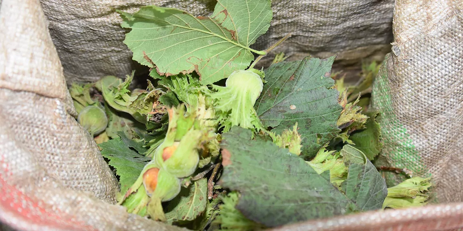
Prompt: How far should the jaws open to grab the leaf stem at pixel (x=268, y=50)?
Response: 0.3cm wide.

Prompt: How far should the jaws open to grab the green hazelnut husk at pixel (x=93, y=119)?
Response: 2.2cm wide.

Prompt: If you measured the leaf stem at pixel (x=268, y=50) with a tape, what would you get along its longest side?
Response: My estimate is 3.8cm.

